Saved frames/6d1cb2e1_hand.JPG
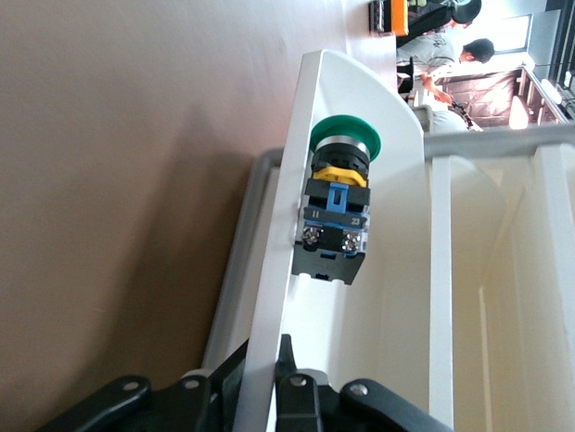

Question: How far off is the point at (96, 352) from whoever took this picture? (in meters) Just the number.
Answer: 0.170

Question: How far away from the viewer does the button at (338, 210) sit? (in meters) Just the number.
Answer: 0.154

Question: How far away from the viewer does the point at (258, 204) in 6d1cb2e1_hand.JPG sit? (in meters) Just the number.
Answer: 0.287

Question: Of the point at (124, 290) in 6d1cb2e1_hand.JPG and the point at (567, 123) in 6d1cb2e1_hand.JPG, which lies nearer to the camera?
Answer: point at (124, 290) in 6d1cb2e1_hand.JPG

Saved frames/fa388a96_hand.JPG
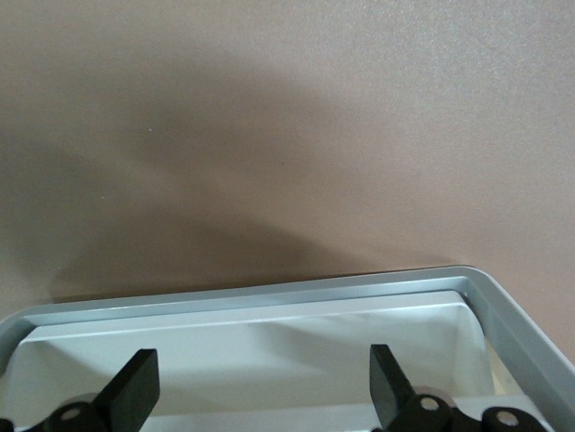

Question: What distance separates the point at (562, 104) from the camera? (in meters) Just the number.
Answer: 0.163

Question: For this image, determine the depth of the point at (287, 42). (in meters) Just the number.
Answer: 0.160

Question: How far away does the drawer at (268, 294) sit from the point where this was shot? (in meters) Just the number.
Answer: 0.193

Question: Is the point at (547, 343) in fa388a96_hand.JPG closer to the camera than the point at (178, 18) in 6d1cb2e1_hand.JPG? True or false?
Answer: true

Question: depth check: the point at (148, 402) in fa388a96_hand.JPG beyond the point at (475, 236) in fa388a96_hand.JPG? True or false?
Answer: false

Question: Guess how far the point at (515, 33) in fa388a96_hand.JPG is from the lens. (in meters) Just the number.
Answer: 0.153

